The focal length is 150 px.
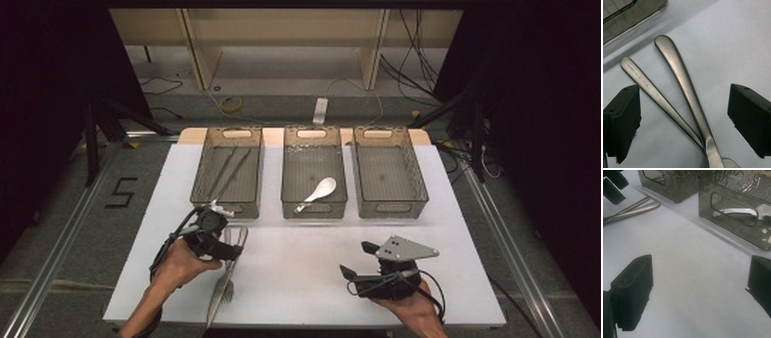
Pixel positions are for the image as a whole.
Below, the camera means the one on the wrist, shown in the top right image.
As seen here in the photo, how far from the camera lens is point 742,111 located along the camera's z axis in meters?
0.09

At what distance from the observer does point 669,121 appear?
0.463ft

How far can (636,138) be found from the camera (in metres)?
0.14

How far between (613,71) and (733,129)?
0.13 m

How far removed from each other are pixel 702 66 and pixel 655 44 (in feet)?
0.17

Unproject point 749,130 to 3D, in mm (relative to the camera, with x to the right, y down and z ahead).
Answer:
(33, 25, 84)

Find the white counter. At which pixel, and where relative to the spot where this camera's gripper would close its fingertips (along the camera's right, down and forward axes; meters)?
[751,42], offset (0.068, -0.051, 0.049)

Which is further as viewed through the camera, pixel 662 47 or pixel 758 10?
pixel 758 10

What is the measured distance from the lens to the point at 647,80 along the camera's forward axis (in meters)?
0.14

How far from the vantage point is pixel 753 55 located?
0.16m

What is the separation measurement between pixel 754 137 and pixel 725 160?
75mm

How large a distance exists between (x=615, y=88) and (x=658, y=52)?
0.180 ft

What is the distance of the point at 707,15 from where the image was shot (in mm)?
163

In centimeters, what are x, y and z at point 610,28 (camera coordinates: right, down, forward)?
(-6.8, -4.9, 12.9)

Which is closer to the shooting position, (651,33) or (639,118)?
(639,118)

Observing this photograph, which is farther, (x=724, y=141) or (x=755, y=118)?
(x=724, y=141)

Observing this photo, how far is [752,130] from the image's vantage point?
0.08 m

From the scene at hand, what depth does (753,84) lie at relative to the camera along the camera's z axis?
0.16 meters
